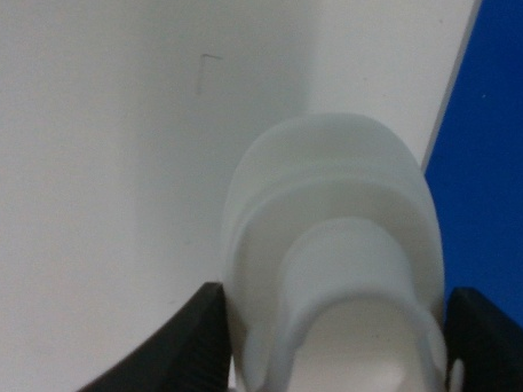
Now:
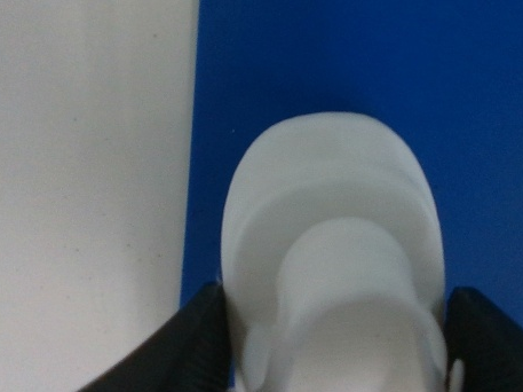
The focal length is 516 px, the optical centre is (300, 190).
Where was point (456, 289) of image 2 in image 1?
on the gripper
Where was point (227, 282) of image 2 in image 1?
on the gripper
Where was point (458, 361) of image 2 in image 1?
on the gripper
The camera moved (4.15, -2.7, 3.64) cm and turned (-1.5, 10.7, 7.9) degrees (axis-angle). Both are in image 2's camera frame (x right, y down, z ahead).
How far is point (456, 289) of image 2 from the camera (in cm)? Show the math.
Match in image 1: it moves with the camera, so can't triangulate
Depth by eye ≈ 11.6 cm
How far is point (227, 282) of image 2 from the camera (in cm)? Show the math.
Match in image 1: it moves with the camera, so can't triangulate
Depth by eye ≈ 12.0 cm
